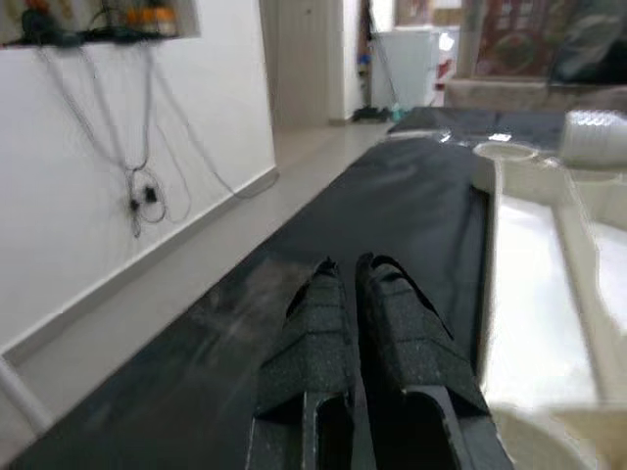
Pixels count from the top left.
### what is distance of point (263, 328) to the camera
237 mm.

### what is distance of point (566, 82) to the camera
931 mm.

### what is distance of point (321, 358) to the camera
63 mm.

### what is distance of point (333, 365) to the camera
62 mm.

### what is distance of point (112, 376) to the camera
211 mm.

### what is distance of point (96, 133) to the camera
1323 mm.

